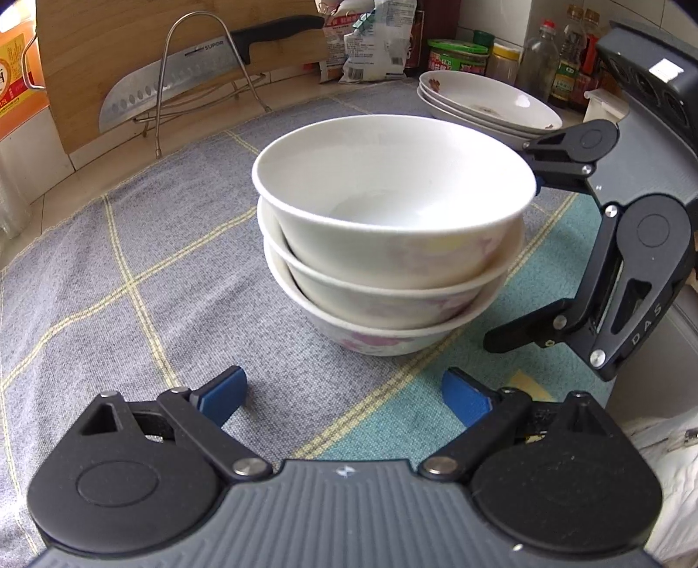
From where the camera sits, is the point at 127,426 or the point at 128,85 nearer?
the point at 127,426

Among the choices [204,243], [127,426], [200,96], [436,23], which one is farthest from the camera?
[436,23]

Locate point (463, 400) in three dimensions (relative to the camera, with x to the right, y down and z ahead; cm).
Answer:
(4.7, 4.3, 12.0)

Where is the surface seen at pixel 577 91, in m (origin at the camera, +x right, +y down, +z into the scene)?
(0.493, -0.428, 0.456)

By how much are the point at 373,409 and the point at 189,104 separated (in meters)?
0.433

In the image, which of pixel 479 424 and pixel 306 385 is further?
pixel 306 385

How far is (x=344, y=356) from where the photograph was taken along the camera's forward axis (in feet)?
0.539

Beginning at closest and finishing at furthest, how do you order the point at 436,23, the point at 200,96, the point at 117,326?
the point at 117,326
the point at 200,96
the point at 436,23

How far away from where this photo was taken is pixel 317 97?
383 mm

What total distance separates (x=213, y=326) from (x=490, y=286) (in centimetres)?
14.3

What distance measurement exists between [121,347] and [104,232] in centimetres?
12.8

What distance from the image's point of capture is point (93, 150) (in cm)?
30.3

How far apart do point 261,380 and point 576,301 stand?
0.153m

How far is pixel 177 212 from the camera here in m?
0.231

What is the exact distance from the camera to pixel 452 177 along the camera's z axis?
0.151 m

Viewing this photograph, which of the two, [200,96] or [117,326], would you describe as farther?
[200,96]

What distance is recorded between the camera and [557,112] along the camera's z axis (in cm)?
45.6

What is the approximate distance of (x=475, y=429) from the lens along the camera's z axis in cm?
7.4

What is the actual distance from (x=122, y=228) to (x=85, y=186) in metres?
0.144

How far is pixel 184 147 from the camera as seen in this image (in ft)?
0.975

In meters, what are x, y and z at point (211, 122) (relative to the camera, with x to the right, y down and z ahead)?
(-0.165, -0.211, 0.338)

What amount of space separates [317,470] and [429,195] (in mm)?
145

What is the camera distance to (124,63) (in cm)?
21.6
